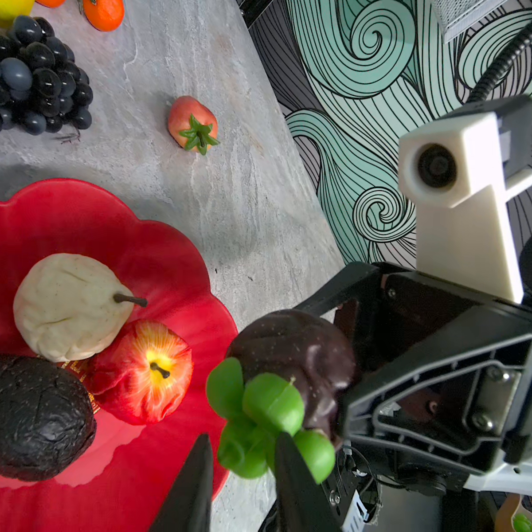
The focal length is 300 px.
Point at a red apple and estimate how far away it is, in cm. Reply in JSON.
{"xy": [140, 372], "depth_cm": 19.6}
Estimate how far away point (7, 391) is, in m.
0.16
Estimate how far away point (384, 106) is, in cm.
57.4
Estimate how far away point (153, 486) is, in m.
0.22
